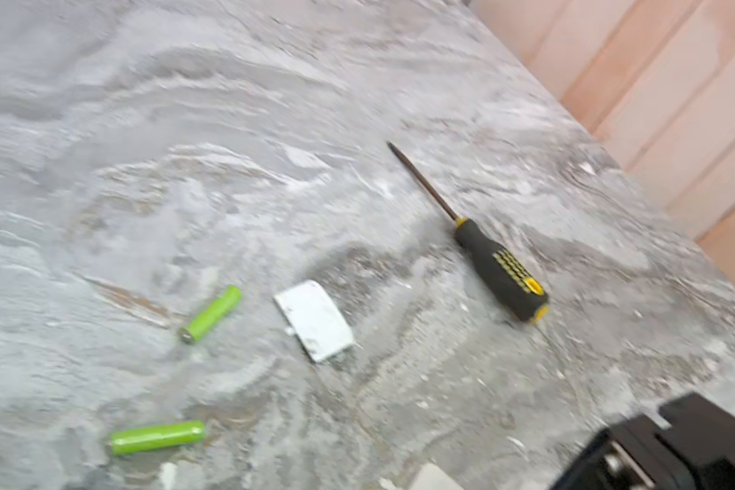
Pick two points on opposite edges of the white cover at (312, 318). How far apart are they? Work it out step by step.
Real span: about 4.9 cm
Edges: (292, 287), (335, 355)
Apparent span = sqrt((335 - 292)^2 + (355 - 287)^2) = 80 px
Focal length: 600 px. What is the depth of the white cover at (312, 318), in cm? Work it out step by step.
Depth = focal length * real span / apparent span = 600 * 4.9 / 80 = 36.8 cm
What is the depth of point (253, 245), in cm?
38.9
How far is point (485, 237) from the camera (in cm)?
46.9
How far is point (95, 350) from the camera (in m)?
0.303
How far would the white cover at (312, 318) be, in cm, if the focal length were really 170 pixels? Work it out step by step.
Depth = focal length * real span / apparent span = 170 * 4.9 / 80 = 10.4 cm
